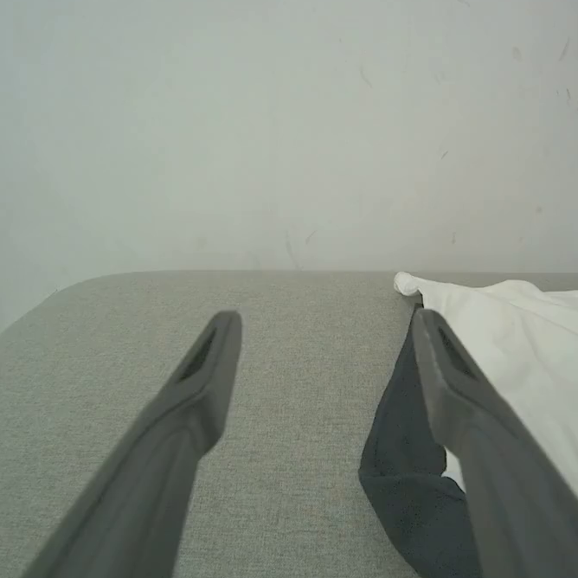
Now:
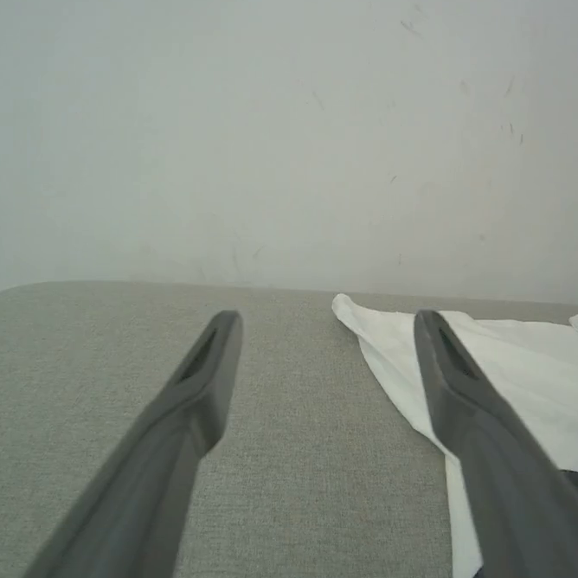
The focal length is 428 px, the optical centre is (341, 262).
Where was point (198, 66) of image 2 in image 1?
[245, 54]
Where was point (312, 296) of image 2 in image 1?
[371, 275]
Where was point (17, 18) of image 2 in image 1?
[72, 22]
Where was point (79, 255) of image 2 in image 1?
[141, 248]
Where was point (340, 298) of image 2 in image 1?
[401, 275]
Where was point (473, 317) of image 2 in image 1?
[541, 288]
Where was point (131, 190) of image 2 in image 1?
[187, 182]
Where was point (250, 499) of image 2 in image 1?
[337, 464]
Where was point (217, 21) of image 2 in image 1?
[261, 7]
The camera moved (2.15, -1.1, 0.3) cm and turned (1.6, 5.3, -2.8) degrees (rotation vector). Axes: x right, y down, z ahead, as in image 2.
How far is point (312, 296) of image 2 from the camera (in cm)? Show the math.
Match in image 1: (371, 275)
Lens distortion: small
Corrected for the turn = (371, 275) rotated by (-1.6, -5.3, 2.8) degrees = (330, 287)
Disparity in x = 330 - 312 = 18 px
Pixels from centre = 330 - 341 = -11 px
Depth = (focal length * move right - pixels from centre * move ahead) / disparity = (428 * 2.15 - (-11) * 0.3) / 18 = (920.2 - (-3.3)) / 18 = 923.5 / 18 = 51.3 cm
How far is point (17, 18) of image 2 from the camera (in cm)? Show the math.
Match in image 1: (72, 22)
Lens distortion: too large to triangulate
Depth ~ 52.8 cm
